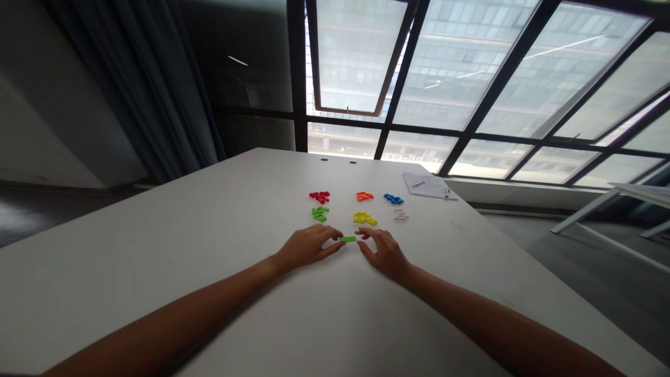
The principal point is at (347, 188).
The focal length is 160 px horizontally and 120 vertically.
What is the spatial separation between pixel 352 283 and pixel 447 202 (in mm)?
601

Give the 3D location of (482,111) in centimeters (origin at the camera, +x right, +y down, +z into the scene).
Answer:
(123.2, -93.4, 150.0)

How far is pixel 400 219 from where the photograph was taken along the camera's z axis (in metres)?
0.557

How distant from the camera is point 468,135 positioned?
1.661 m

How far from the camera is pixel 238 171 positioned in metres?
0.746

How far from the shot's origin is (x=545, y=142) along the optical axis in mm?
1775

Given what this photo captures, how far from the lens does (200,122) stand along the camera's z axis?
1.429m

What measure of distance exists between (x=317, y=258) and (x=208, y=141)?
6.300 feet

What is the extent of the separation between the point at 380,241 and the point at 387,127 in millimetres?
1506

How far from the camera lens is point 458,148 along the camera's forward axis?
1.796 metres

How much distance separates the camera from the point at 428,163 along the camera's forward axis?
2.062m

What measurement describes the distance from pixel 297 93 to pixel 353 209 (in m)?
1.523

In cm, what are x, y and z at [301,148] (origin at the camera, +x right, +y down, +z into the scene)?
(-48.2, -54.7, 169.5)

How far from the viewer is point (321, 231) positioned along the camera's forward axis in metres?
0.346

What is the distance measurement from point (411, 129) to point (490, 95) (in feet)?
2.357

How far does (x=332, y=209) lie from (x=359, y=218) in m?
0.111

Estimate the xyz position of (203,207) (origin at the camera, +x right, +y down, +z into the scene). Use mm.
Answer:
(-578, 105, 651)

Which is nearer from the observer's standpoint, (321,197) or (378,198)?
(321,197)

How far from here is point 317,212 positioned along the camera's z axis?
539mm
